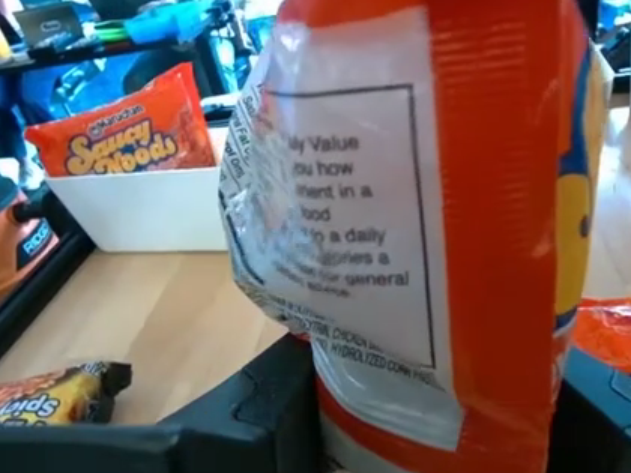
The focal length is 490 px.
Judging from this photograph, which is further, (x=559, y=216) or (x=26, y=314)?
(x=26, y=314)

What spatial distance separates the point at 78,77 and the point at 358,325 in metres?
3.325

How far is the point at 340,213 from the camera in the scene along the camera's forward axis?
0.061 metres

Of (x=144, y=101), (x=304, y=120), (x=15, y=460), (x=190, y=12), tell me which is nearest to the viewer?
(x=15, y=460)

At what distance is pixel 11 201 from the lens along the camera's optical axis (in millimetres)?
1755

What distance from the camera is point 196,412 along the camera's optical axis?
6.3 cm

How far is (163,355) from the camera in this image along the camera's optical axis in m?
0.334

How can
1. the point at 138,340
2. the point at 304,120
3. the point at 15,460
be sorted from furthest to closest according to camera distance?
the point at 138,340 → the point at 304,120 → the point at 15,460

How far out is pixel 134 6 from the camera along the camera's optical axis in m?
1.890

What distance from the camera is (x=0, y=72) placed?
6.074 feet

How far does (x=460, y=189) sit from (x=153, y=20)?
186.9 cm

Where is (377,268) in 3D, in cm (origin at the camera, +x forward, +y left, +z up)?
(6.0, -0.8, -0.4)

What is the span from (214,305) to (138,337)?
0.055 m

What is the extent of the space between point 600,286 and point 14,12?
219.7cm

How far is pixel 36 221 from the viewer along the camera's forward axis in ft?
5.978

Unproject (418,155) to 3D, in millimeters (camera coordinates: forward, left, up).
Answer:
(53, -11, 9)

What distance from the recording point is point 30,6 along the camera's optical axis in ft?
6.150

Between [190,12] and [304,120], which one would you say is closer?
[304,120]

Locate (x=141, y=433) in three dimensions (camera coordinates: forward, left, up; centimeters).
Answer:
(3.7, 1.3, -1.4)

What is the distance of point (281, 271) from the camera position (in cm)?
7.3

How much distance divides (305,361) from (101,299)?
0.363 metres

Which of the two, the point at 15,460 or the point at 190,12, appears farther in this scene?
the point at 190,12

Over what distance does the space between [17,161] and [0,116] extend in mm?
240
